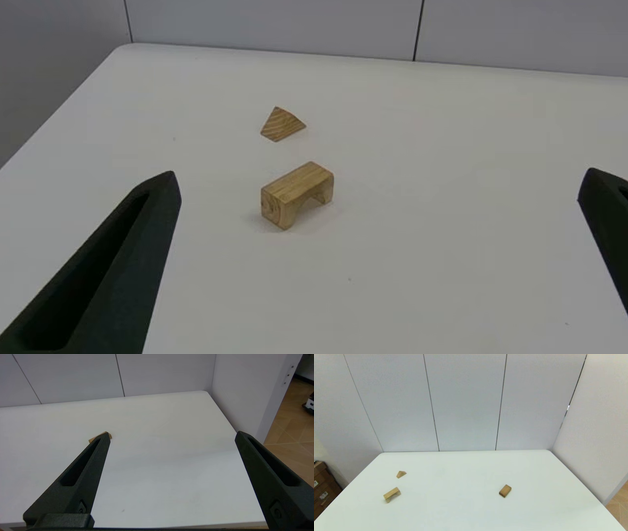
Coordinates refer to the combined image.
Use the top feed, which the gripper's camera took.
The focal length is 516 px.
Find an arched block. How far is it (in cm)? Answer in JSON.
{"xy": [296, 195], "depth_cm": 41.9}
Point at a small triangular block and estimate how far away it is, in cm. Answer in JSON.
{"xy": [282, 125], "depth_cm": 54.8}
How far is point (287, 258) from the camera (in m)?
0.402
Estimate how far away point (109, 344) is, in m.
0.081
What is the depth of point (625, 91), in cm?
69.9
